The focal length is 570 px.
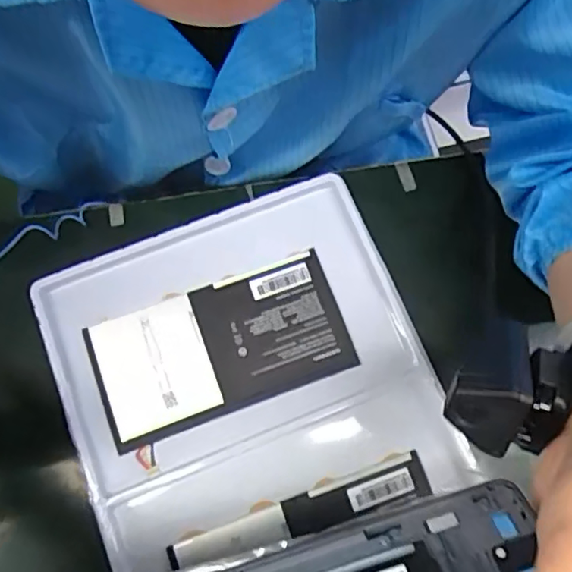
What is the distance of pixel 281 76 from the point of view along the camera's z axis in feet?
0.903

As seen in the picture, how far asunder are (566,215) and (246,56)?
19.9 cm

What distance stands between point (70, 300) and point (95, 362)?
0.047 metres

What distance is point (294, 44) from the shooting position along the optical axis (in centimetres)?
26.2

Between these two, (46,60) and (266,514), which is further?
(266,514)

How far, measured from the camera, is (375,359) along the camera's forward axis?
0.398 metres

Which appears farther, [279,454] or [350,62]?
[279,454]

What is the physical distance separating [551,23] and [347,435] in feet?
0.888

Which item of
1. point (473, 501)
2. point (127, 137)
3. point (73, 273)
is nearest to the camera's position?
point (473, 501)

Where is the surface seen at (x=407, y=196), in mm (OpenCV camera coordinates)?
(94, -70, 442)

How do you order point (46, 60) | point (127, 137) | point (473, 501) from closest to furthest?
point (473, 501)
point (46, 60)
point (127, 137)

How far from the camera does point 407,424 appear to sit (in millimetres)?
388

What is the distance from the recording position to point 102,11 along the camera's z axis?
239mm

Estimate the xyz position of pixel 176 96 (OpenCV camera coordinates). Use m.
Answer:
(-0.059, -0.101, 0.305)

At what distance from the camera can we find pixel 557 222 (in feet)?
1.084

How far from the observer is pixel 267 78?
278 millimetres

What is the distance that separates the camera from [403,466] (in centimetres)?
38.2

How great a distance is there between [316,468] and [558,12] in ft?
0.985

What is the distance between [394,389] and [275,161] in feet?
0.603

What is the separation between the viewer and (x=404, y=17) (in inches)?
11.41

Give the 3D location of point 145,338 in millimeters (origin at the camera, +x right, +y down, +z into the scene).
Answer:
(-99, 37, 400)

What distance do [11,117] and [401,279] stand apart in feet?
0.916

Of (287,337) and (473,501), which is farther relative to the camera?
(287,337)
